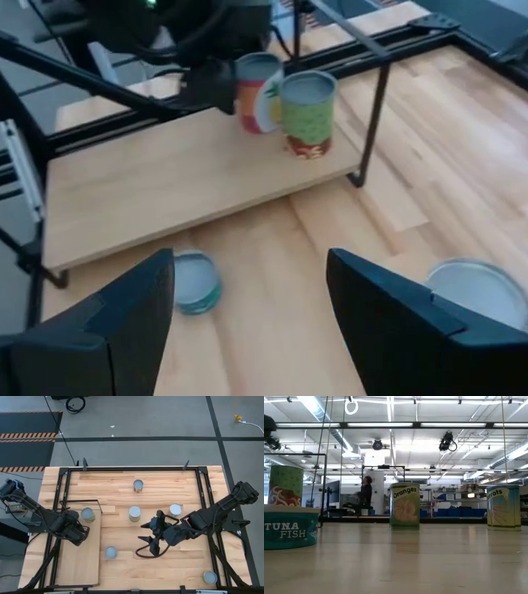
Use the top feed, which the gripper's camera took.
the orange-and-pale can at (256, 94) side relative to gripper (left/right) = right
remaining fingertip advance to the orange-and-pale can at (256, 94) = 0.378 m
